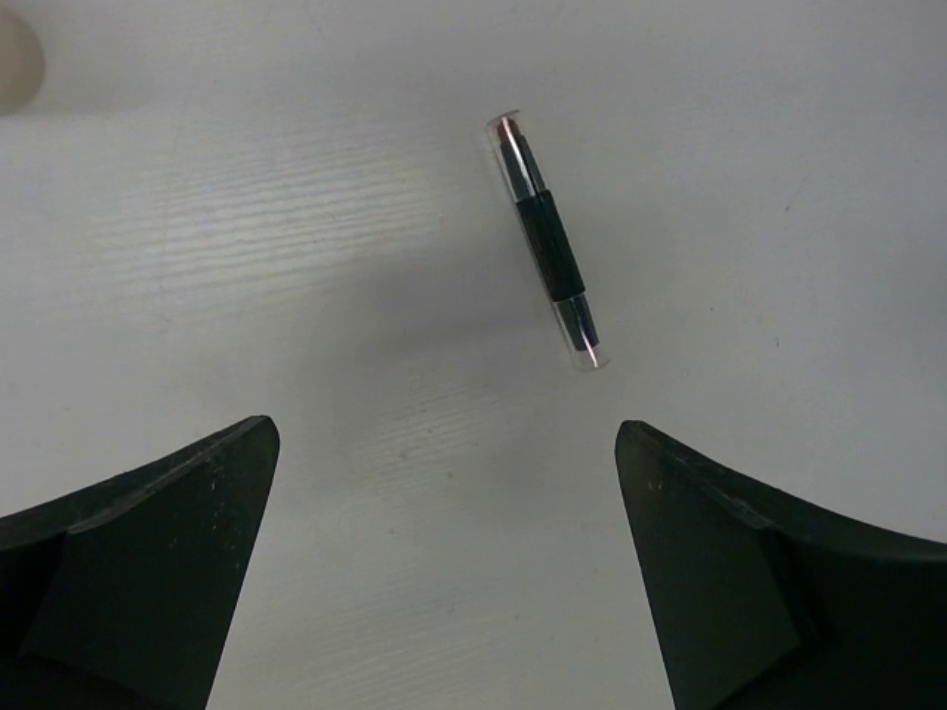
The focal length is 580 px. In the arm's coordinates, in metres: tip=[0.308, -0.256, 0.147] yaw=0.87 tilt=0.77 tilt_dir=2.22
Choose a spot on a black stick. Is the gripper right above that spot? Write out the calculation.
Black stick: at (551, 244)
Going straight down, the gripper lands at: (402, 365)
Gap right in the image ~ 0.065 m
Gap up in the image ~ 0.055 m
Image right, in the arm's axes = (cos(yaw), sin(yaw)) = (cos(0.87), sin(0.87)) = (0.645, 0.764)
Image up, in the arm's axes = (-sin(yaw), cos(yaw)) = (-0.764, 0.645)
Move = gap right * image right + gap up * image up = 0.065 * (0.645, 0.764) + 0.055 * (-0.764, 0.645) = (0.000, 0.085) m
Goal = tip + move = (0.308, -0.256) + (0.000, 0.085) = (0.308, -0.171) m
Length of the move = sqrt(0.000**2 + 0.085**2) = 0.085 m
Lined up (within 0.02 m)? 0.085 >= 0.02, so no
